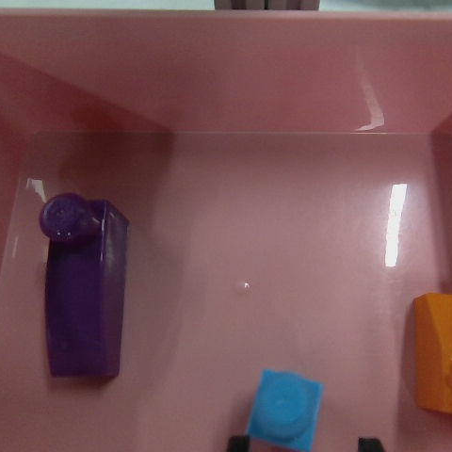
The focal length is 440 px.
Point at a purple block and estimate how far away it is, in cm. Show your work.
Location: (86, 231)
Endpoints: (84, 200), (84, 376)
Size in pixels = 376 - 200 = 176 px
Real size ≈ 9.4 cm
Distance = focal length * real size / size in pixels = 440 * 9.4 / 176 = 23.5 cm
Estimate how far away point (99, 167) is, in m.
0.29
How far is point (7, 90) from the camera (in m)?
0.26
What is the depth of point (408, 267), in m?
0.28
